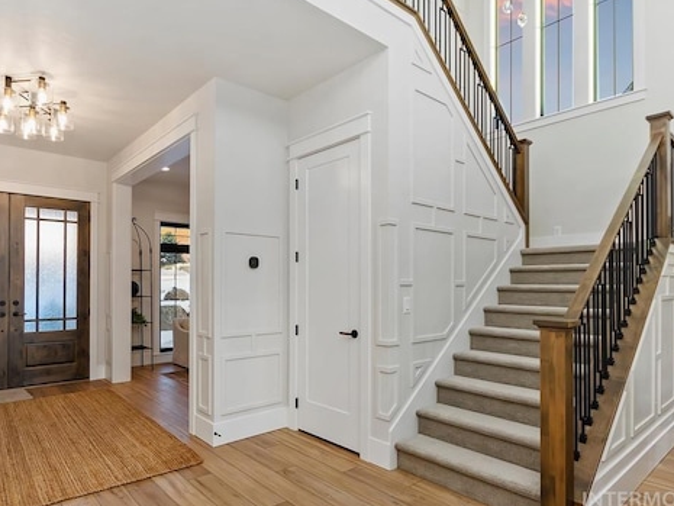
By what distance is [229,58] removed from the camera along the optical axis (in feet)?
11.5

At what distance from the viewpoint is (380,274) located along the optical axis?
3423 mm

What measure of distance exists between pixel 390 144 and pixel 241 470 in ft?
8.51

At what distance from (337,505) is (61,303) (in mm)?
4846

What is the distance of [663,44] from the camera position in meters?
5.04

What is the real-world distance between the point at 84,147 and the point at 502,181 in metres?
4.90

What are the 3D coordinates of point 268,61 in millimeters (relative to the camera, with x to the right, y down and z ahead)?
(-539, -1483, 3567)

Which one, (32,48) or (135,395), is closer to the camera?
(32,48)

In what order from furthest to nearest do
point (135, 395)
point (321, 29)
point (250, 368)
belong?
point (135, 395) > point (250, 368) > point (321, 29)

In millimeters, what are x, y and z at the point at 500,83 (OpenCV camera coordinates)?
(2247, -2347, 6664)

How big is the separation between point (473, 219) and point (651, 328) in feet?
5.15

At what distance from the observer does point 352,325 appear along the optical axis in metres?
3.61

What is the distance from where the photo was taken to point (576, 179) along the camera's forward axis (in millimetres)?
5599

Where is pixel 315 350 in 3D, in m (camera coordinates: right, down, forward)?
(-0.20, 0.84, 3.92)

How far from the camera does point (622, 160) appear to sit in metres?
5.29

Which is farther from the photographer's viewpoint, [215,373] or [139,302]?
[139,302]

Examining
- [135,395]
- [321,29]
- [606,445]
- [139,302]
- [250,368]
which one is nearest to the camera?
[606,445]

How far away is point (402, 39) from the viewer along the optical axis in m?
3.59

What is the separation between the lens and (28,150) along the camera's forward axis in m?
5.54

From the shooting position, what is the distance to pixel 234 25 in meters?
3.07

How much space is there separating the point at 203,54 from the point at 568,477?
140 inches

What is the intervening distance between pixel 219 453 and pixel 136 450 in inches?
26.2

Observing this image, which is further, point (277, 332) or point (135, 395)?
point (135, 395)
